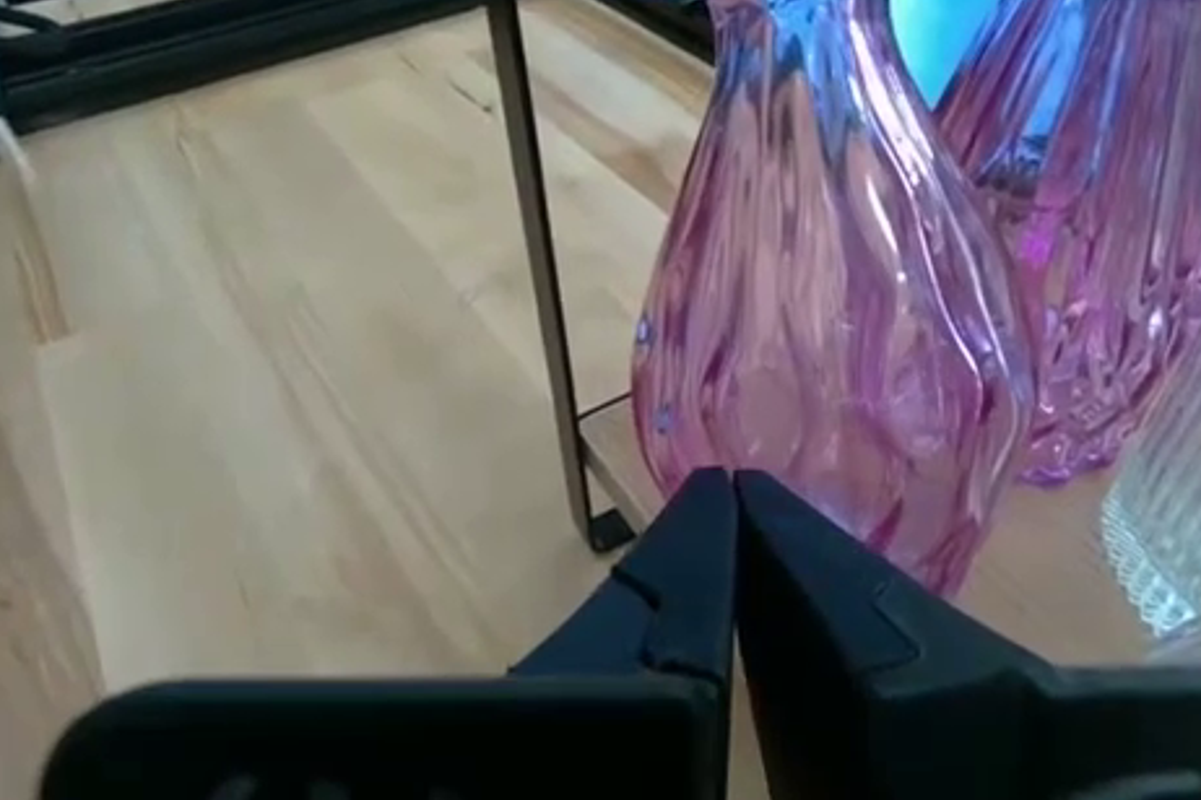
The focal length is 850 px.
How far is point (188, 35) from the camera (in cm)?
44.5
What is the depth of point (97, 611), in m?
0.22
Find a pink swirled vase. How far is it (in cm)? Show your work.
Location: (830, 370)
Edges: (676, 208), (998, 249)
Size in pixels = sqrt((998 - 676)^2 + (249 - 208)^2) = 325 px
Actual size: about 4.4 cm
Depth = focal length * actual size / size in pixels = 850 * 4.4 / 325 = 11.5 cm
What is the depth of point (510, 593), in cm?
21.7
